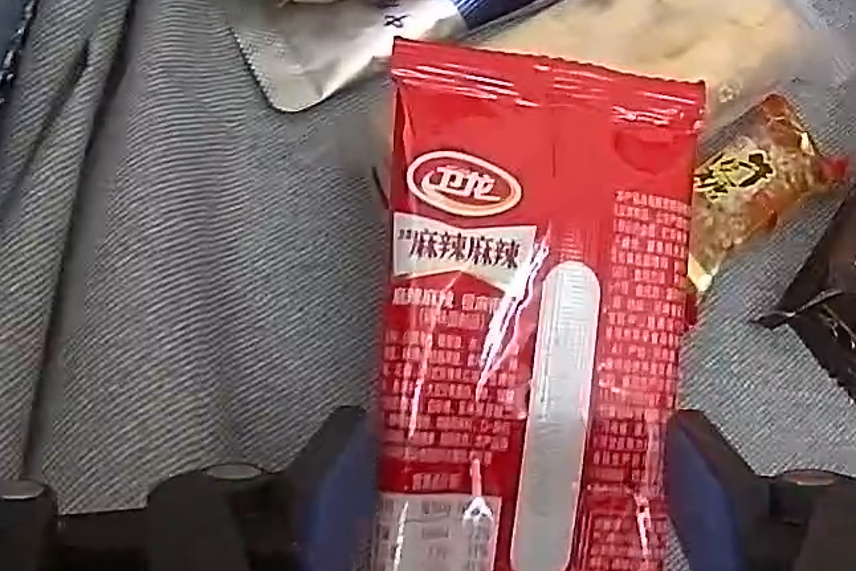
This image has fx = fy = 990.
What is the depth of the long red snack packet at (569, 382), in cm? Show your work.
Physical size ≈ 5.6 cm
Edge pixels: (380, 368), (676, 390)
Apparent size = sqrt((676 - 380)^2 + (390 - 368)^2) = 297 px
Depth = focal length * physical size / apparent size = 990 * 5.6 / 297 = 18.7 cm
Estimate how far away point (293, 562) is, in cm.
9.1
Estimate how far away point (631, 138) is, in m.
0.192
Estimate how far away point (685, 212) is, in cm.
19.3
